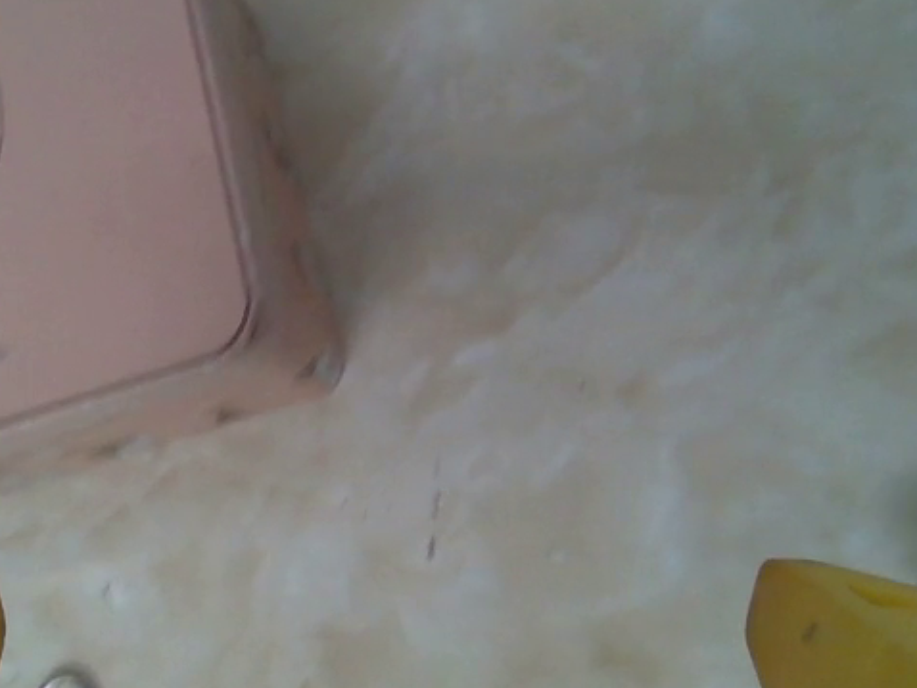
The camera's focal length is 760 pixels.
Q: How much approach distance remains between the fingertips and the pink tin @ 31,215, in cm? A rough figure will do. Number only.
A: 13
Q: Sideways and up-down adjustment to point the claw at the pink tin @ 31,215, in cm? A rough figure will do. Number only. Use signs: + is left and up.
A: [+10, +1]
